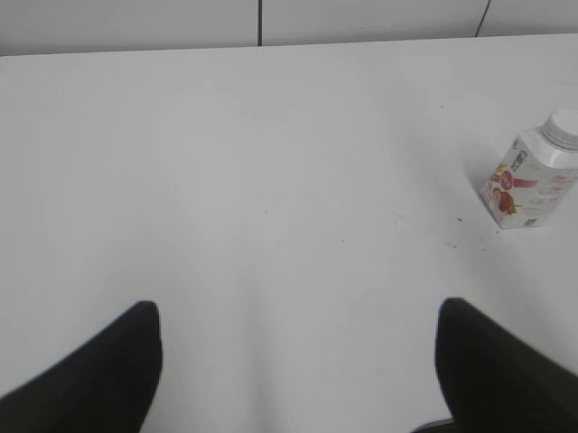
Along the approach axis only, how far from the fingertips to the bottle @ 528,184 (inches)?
10.6in.

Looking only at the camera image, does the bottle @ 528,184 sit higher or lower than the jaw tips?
Higher.

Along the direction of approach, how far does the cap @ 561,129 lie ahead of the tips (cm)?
25.8cm.

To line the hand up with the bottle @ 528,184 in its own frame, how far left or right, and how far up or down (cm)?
20.3cm right and 5.0cm down.

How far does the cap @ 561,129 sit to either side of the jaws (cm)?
21.3cm right.

